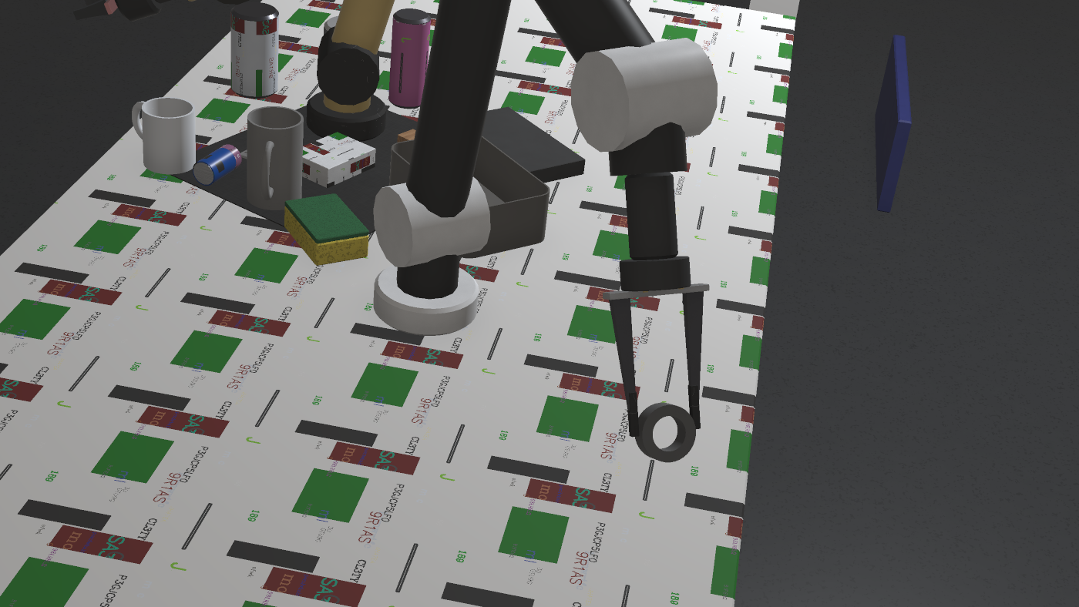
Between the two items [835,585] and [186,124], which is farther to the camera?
[835,585]

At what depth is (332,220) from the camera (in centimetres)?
183.0

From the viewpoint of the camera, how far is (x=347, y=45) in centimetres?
204.3

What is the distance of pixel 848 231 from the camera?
3.831m

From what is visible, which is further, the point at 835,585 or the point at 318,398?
the point at 835,585

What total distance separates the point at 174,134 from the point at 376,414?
576 millimetres

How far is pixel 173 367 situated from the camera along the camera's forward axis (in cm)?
160.1

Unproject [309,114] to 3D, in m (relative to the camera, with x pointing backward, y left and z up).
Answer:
(-2.105, 0.312, 0.257)

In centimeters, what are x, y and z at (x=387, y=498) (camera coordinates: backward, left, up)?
(-145.3, 14.3, -18.2)

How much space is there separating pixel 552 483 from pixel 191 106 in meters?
0.781

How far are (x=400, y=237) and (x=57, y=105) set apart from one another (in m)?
2.621

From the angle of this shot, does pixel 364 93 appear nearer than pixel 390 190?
No

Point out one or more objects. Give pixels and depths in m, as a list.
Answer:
- battery [216, 165]: 1.942 m

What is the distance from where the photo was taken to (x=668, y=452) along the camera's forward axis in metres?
1.387

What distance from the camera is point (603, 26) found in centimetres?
135.5

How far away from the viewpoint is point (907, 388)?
3.234m

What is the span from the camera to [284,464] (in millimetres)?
1480

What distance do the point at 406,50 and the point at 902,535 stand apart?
1.311m
